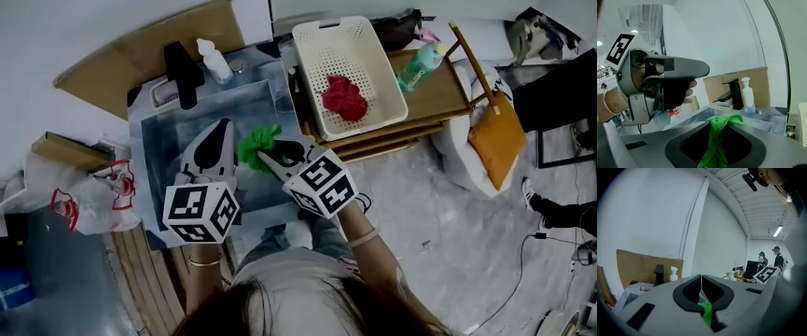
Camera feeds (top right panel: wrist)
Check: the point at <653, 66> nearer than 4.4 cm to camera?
Nope
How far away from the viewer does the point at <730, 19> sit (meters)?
0.384
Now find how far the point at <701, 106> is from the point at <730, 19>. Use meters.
1.028
